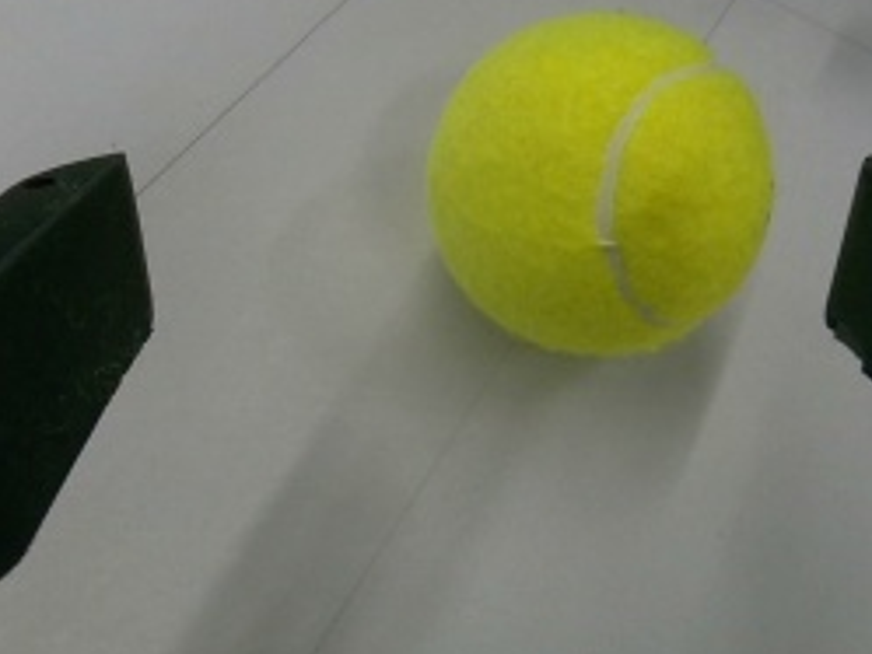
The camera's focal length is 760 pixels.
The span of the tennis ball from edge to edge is 61 mm.
